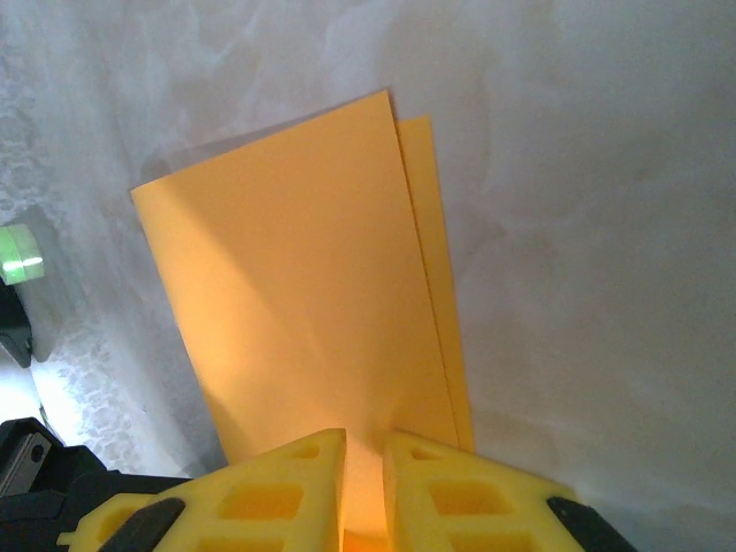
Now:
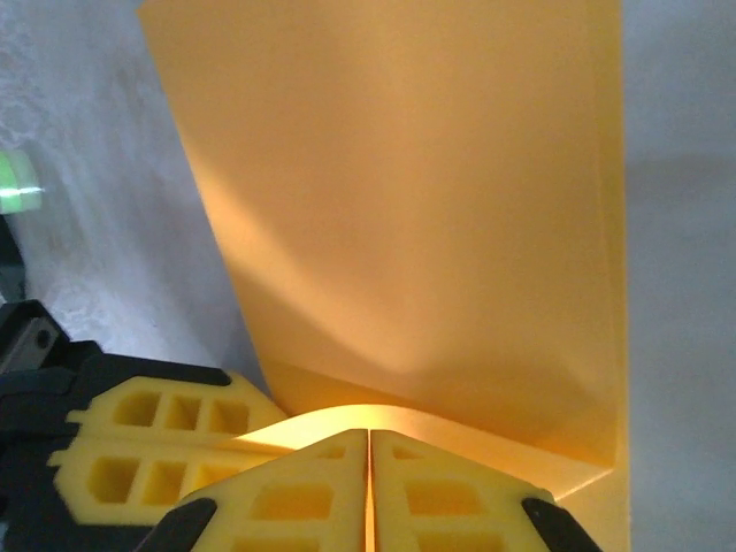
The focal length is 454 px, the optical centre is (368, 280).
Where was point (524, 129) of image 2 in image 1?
[393, 360]
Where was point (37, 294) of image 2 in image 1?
[41, 354]
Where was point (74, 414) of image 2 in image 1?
[63, 536]
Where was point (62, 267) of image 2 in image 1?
[63, 336]
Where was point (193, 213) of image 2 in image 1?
[168, 334]
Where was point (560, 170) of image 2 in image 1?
[420, 396]
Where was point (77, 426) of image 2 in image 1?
[67, 547]
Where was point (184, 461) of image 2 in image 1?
out of view
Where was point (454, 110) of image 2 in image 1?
[347, 331]
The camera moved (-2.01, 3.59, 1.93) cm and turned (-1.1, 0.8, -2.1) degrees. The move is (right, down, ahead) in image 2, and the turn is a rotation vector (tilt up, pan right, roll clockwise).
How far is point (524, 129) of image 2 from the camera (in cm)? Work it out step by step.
Same point in image 1: (393, 360)
Lens distortion: small
Without the rotation = (393, 360) rotated by (1.1, -0.8, 2.1) degrees = (384, 352)
Parallax in y = 352 − 129 = 223 px
Pixels from centre = 352 − 280 = 72 px
Depth = (focal length × move down − pixels from centre × move ahead) / parallax = (454 × 3.59 − 72 × 1.93) / 223 = (1629.86 − 138.96) / 223 = 1490.9 / 223 = 6.7 cm
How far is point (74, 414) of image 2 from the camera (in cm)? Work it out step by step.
Same point in image 1: (63, 536)
Lens distortion: small
Without the rotation = (63, 536) rotated by (1.1, -0.8, 2.1) degrees = (48, 516)
Parallax in y = 516 − 414 = 102 px
Pixels from centre = 516 − 280 = 236 px
Depth = (focal length × move down − pixels from centre × move ahead) / parallax = (454 × 3.59 − 236 × 1.93) / 102 = (1629.86 − 455.48) / 102 = 1174.38 / 102 = 11.5 cm
